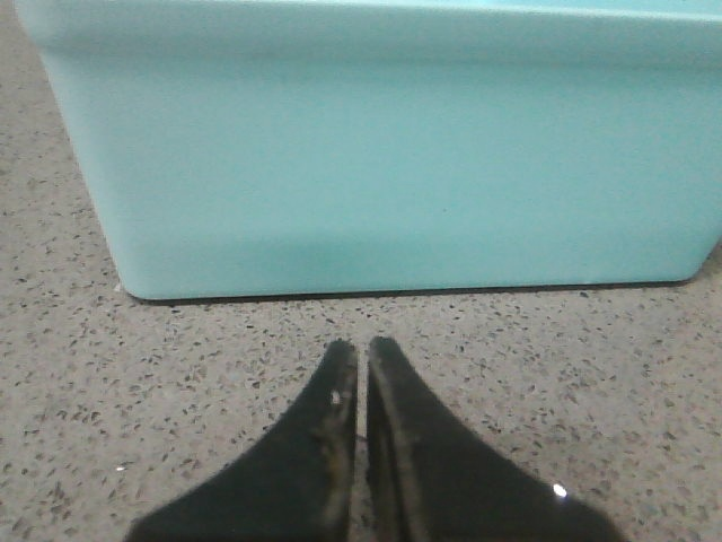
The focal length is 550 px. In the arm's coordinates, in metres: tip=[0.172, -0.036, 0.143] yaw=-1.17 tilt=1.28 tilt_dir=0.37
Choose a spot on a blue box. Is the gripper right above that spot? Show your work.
Blue box: at (384, 148)
Where the gripper would land: (339, 503)
Error right in the picture ≈ 0.004 m
Error up in the picture ≈ 0.074 m
Picture right, in the arm's axes = (cos(yaw), sin(yaw)) = (cos(-1.17), sin(-1.17)) = (0.390, -0.921)
Picture up, in the arm's axes = (-sin(yaw), cos(yaw)) = (0.921, 0.390)
Move = error right × picture right + error up × picture up = 0.004 × (0.390, -0.921) + 0.074 × (0.921, 0.390) = (0.070, 0.025) m
Goal = tip + move = (0.172, -0.036) + (0.070, 0.025) = (0.242, -0.011) m
Distance to move = √(0.070² + 0.025²) = 0.074 m
Lined up (within 0.02 m)? 0.074 ≥ 0.02, so no
